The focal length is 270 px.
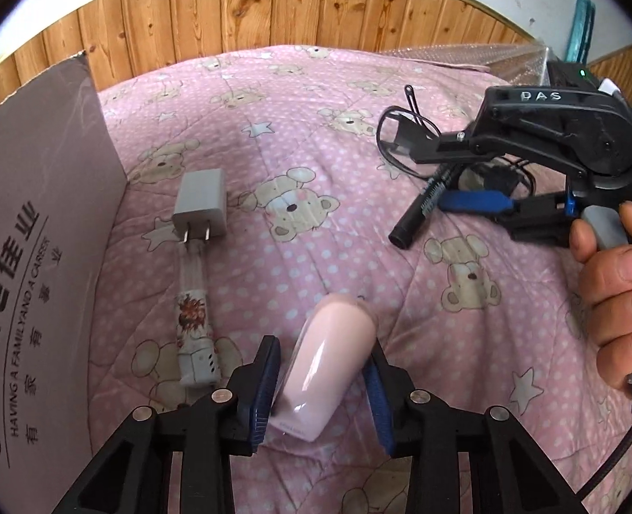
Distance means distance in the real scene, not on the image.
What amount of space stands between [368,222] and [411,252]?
0.033 m

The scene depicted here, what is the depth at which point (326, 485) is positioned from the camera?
0.285 ft

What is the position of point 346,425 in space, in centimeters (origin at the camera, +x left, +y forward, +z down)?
(-1.4, 10.4, 7.4)

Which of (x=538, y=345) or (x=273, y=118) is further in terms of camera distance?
(x=273, y=118)

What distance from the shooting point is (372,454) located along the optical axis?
0.316 ft

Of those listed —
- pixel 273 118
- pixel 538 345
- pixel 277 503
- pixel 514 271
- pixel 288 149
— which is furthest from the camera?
pixel 273 118

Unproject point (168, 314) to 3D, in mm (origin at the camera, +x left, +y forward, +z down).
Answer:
(78, 126, 29)

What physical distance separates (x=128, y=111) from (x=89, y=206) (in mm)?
242

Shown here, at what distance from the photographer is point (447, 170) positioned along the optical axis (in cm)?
17.3

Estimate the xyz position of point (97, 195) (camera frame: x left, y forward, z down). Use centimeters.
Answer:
(14.1, 13.1, -4.2)

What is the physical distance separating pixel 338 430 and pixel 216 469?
0.230 feet

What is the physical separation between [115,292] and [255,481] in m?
0.127

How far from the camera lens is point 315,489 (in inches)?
3.36

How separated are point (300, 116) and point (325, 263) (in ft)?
0.564

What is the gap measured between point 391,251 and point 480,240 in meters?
0.078

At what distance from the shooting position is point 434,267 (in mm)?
158

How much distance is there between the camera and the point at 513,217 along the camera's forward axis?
0.524ft

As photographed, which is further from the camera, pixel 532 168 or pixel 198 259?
pixel 532 168

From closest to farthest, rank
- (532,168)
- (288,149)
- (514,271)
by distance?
(514,271) → (288,149) → (532,168)

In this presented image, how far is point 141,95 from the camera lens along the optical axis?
291mm

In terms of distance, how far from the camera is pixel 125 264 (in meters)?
0.140

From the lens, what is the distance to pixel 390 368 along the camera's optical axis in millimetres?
92

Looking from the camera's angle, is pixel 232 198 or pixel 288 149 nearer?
pixel 232 198
